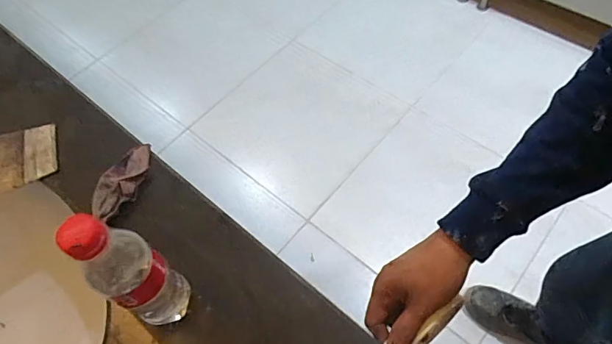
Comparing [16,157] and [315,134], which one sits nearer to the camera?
[16,157]

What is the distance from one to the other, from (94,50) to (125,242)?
1676 mm

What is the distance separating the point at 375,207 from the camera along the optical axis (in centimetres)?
144.5

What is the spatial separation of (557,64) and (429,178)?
745 mm

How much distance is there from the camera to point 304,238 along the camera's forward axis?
1.364 m

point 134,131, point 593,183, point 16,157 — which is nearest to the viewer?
point 593,183

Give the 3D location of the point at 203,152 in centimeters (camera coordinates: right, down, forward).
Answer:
(-37.8, -7.2, 155.1)

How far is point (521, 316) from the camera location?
3.594 feet

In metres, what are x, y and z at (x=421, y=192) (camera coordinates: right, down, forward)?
(0.407, 0.071, 1.479)

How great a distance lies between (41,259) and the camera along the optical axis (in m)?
0.630

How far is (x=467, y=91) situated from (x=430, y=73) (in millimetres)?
221

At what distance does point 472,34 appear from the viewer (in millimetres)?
1894

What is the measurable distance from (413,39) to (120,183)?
1708 millimetres

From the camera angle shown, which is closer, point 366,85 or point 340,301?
point 340,301

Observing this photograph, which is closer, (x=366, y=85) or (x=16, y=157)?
(x=16, y=157)

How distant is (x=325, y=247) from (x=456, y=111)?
76.0 centimetres

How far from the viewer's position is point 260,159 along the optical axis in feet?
5.200

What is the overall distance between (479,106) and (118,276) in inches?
62.20

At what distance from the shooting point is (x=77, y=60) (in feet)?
5.561

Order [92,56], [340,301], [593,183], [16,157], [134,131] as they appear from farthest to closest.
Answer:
1. [92,56]
2. [134,131]
3. [340,301]
4. [16,157]
5. [593,183]

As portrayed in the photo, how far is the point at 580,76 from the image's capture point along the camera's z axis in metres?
0.382

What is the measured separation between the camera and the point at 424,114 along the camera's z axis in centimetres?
160.9

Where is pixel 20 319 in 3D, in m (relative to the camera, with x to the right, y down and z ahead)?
(-0.425, 0.219, 0.625)
